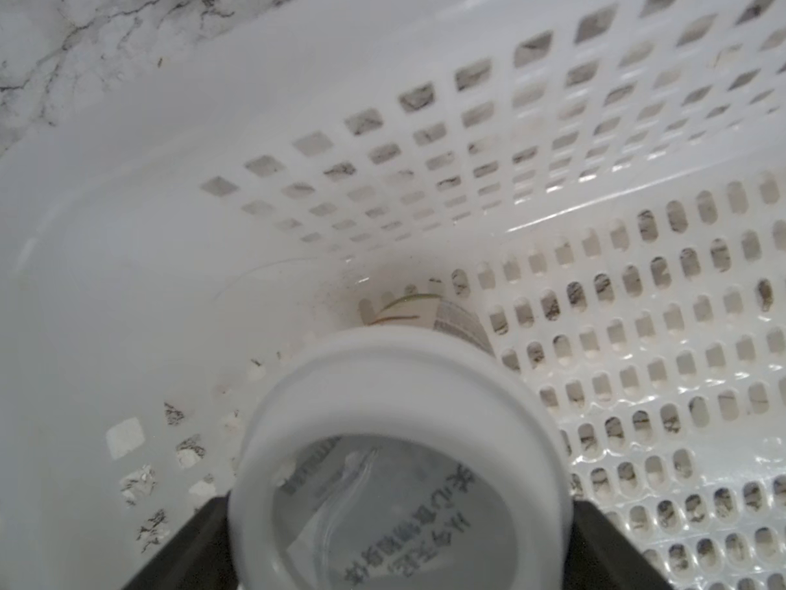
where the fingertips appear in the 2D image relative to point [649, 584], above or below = above
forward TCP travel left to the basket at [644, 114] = 5.1 centimeters
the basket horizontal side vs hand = right
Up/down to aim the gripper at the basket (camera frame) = up
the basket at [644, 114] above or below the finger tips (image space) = above
